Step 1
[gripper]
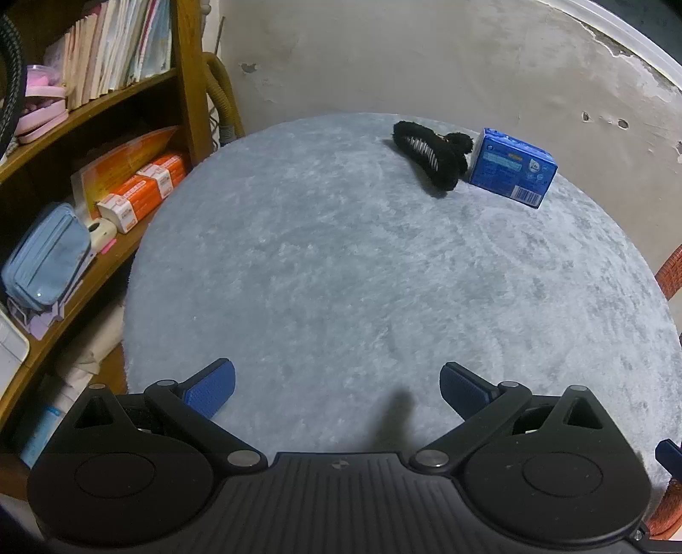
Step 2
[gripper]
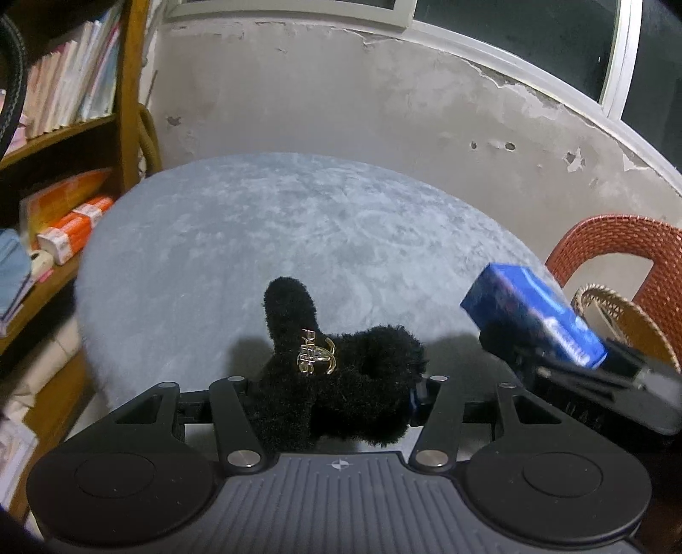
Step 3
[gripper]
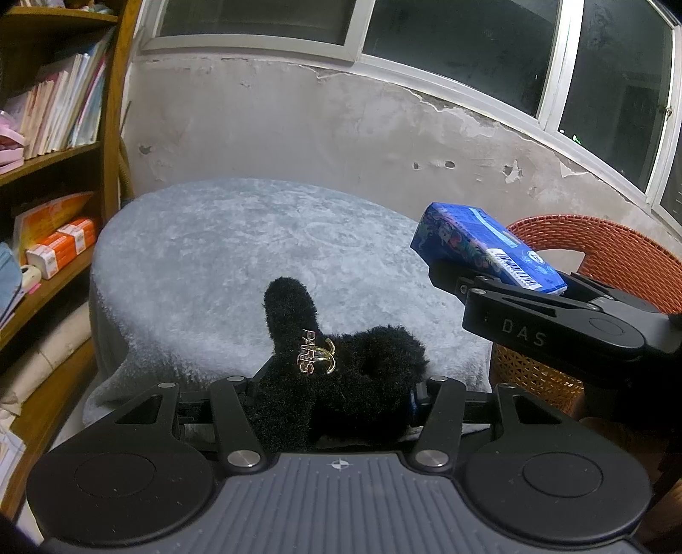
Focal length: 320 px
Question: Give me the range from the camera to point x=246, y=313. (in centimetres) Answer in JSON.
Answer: {"estimate_cm": 28.4}

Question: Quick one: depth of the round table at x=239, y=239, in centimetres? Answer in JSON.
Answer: {"estimate_cm": 40.9}

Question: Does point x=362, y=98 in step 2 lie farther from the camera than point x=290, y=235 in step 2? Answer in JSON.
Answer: {"estimate": true}

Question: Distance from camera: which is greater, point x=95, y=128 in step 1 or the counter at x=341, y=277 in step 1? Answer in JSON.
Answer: {"estimate": "point x=95, y=128 in step 1"}

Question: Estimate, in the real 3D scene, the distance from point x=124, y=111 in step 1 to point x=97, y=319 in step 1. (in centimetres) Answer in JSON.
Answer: {"estimate_cm": 53.5}

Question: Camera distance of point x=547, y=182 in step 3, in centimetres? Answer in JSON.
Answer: {"estimate_cm": 98.7}

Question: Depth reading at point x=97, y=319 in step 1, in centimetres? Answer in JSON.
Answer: {"estimate_cm": 64.7}

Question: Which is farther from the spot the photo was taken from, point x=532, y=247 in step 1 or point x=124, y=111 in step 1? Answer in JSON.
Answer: {"estimate": "point x=124, y=111 in step 1"}

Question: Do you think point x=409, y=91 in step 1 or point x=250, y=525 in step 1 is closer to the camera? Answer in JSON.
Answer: {"estimate": "point x=250, y=525 in step 1"}

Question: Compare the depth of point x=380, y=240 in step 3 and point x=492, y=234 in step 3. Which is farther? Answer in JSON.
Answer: {"estimate": "point x=380, y=240 in step 3"}

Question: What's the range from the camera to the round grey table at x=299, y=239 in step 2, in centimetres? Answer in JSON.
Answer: {"estimate_cm": 32.2}

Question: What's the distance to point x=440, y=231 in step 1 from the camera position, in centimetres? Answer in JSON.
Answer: {"estimate_cm": 26.8}

